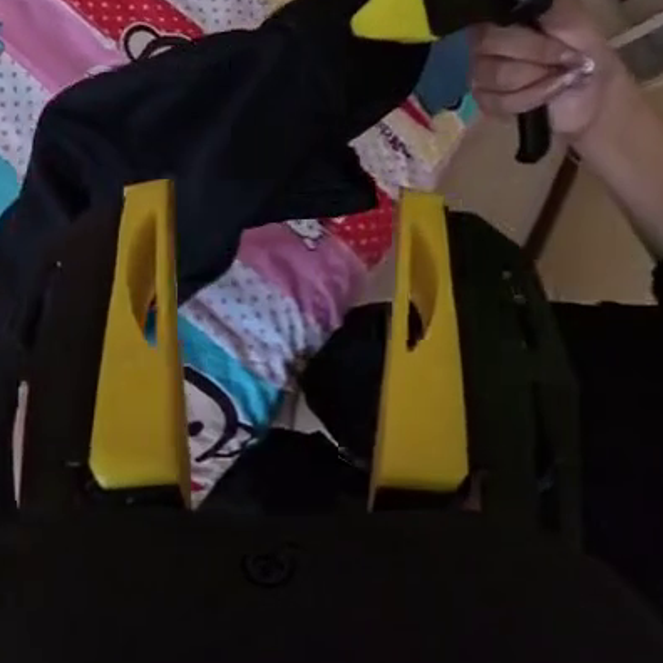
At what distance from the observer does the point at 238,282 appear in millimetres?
537

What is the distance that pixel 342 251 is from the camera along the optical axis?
582 mm

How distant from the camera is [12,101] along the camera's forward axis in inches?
16.90

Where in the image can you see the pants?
(218,131)

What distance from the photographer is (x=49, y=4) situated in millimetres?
418

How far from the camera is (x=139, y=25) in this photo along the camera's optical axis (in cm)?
46.5

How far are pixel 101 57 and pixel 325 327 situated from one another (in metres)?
0.44

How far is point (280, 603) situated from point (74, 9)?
0.65 m

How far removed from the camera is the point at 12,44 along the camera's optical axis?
413mm

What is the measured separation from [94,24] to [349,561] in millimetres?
629

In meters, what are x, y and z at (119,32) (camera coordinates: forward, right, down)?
(0.458, -0.265, -0.356)

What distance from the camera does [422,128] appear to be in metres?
0.65

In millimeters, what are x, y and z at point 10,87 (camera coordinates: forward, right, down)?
(425, -389, -268)

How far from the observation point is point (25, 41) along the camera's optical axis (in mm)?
419
